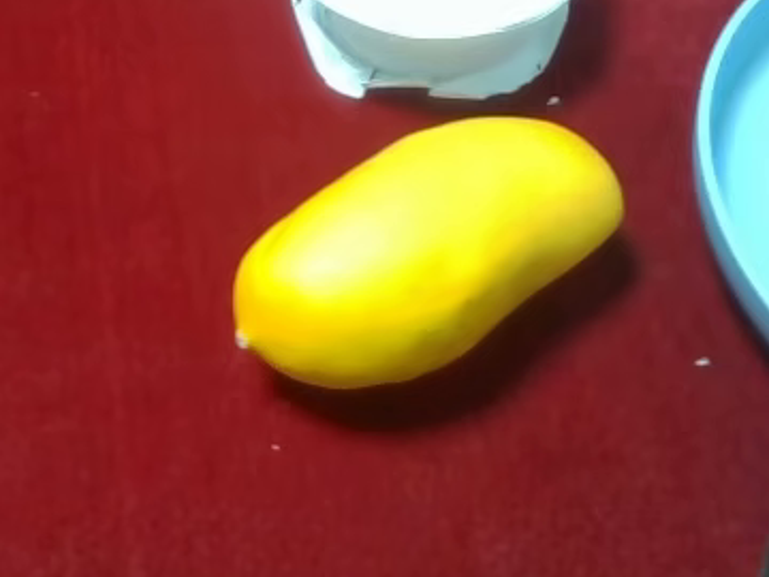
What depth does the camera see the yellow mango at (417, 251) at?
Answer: Approximately 34.3 cm
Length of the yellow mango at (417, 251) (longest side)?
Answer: Approximately 11.3 cm
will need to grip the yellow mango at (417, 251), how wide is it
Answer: Approximately 5.7 cm
